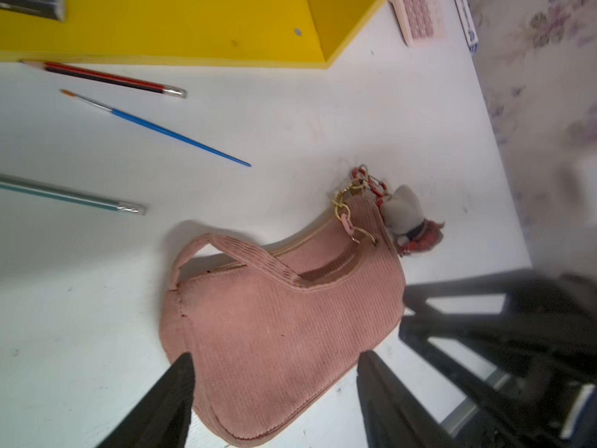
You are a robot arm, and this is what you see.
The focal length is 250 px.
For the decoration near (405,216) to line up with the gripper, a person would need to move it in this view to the left.
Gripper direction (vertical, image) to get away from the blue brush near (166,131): down.
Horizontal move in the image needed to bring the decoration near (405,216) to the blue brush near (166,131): left.
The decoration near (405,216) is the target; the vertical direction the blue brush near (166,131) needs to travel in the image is down.
